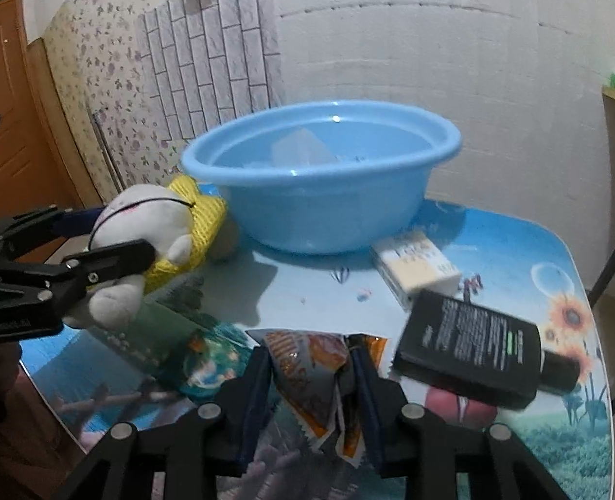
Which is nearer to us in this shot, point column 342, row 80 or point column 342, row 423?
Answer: Point column 342, row 423.
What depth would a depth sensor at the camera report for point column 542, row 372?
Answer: 12 centimetres.
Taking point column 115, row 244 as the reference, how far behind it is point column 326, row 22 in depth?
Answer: 48 centimetres.
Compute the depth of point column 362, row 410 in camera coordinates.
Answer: 9 centimetres.
